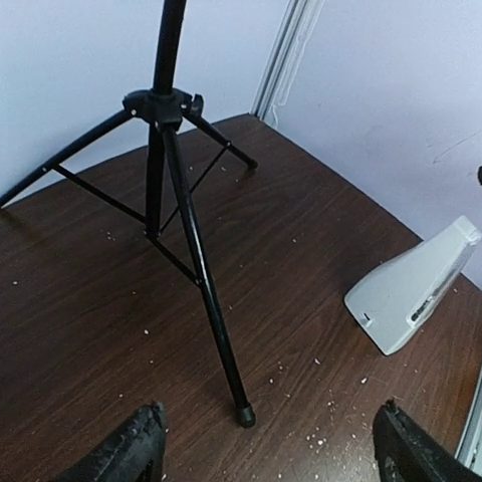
Sweeping left in the camera image, does the gripper travel away from or toward the white pyramid metronome? Away from.
If the robot kept only the right half of the image, would the white pyramid metronome still be visible? Yes.
